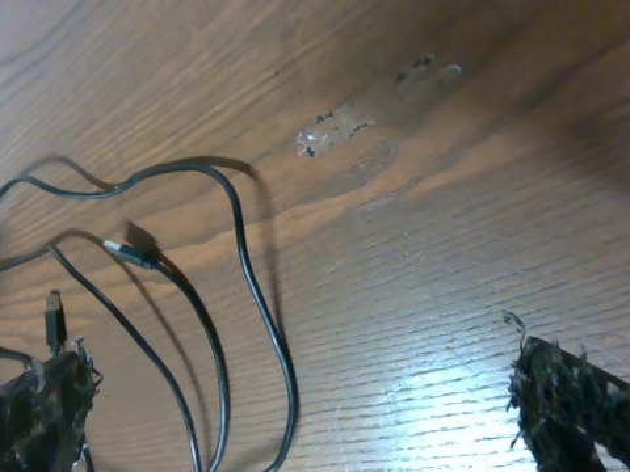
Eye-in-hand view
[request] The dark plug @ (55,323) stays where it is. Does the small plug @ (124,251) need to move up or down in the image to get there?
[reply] Down
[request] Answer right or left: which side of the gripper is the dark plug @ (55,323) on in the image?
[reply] Left
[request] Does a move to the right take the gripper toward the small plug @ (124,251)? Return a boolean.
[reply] False
